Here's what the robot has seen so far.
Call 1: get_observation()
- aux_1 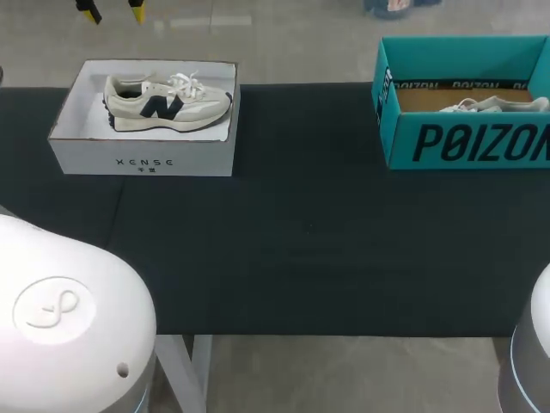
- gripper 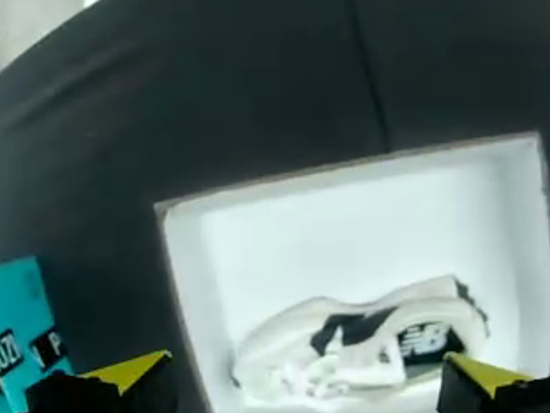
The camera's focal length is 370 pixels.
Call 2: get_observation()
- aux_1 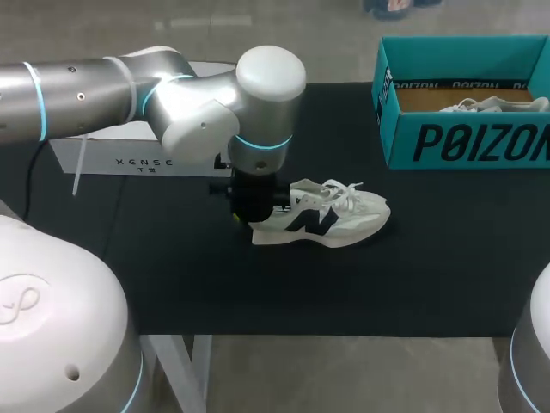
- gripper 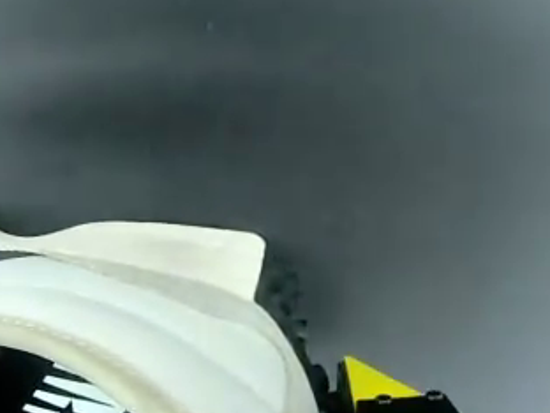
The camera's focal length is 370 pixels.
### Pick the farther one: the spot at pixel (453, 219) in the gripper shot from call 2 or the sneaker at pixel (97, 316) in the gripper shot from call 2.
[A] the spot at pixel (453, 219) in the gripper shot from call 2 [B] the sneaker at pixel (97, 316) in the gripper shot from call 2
A

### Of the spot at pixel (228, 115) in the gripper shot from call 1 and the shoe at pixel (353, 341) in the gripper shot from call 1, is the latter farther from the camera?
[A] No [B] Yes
A

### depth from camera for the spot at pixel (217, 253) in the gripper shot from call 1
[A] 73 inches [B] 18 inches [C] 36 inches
B

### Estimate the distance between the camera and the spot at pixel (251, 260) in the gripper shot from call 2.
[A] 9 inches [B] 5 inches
B

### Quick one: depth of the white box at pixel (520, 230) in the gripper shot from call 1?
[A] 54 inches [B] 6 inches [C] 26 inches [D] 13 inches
D

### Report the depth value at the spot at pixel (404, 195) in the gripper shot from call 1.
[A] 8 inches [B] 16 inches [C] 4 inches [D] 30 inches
B

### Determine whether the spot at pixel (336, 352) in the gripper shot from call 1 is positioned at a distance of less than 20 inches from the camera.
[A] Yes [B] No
A

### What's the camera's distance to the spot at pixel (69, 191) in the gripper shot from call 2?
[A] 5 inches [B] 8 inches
A

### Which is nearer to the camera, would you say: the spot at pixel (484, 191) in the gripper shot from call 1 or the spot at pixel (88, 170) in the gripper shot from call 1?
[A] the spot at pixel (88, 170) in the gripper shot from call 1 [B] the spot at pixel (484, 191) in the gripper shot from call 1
B

